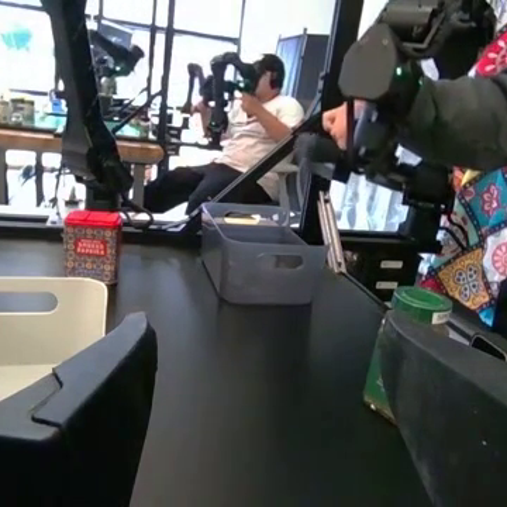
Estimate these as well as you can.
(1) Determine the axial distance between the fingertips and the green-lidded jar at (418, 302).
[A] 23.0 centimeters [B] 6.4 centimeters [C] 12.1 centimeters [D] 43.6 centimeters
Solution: [A]
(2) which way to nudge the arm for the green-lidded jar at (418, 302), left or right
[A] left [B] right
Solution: [B]
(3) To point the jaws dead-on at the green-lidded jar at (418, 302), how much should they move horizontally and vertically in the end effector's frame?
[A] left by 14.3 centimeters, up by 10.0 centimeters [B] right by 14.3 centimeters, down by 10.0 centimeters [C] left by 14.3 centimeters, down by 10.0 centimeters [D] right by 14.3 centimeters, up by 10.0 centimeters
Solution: [B]
